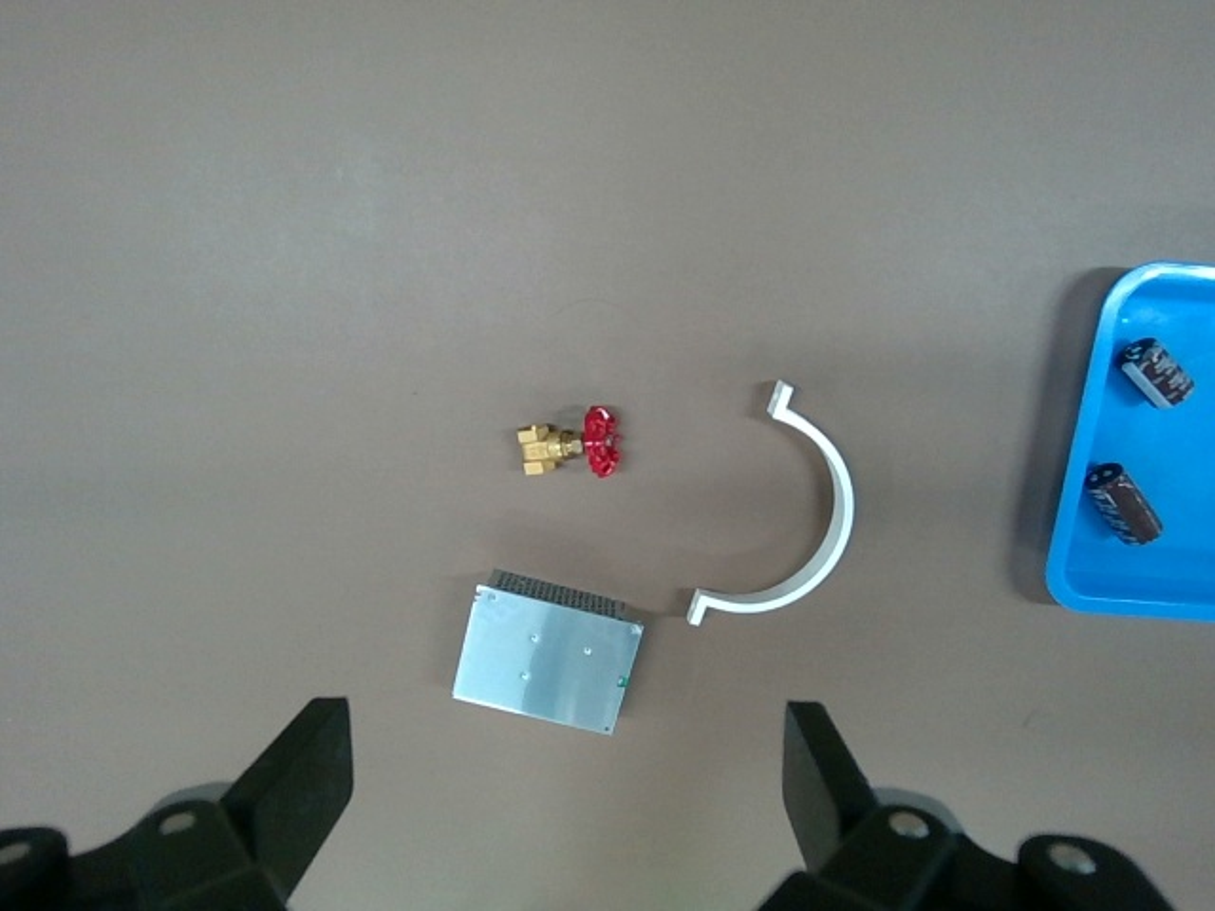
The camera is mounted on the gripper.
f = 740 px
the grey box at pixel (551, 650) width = 130 millimeters
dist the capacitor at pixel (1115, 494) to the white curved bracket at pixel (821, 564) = 220 millimeters
